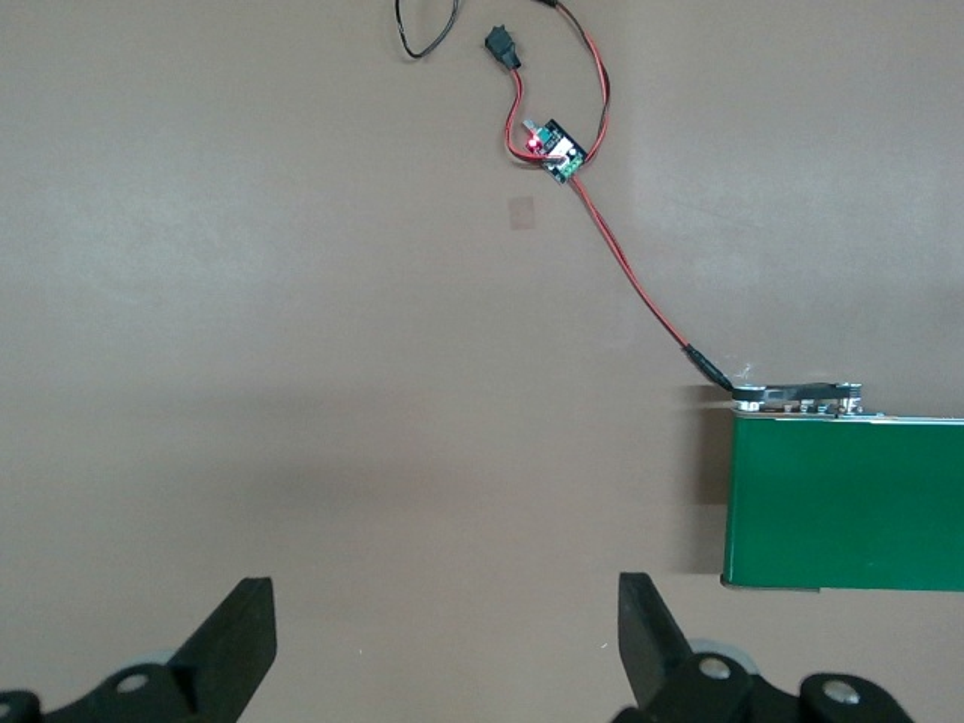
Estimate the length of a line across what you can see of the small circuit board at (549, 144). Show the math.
Physical size ~ 6.5 cm
Edges: (526, 121), (576, 171)
Size in the image = sqrt((576 - 526)**2 + (171 - 121)**2) = 71 px
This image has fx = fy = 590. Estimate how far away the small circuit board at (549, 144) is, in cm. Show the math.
Depth = focal length * physical size / size in the image = 590 * 6.5 / 71 = 54.0 cm
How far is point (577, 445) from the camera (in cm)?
56.7
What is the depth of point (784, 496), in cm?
49.5
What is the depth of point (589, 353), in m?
0.557
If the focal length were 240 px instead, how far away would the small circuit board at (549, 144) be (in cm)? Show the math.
Depth = focal length * physical size / size in the image = 240 * 6.5 / 71 = 22.0 cm
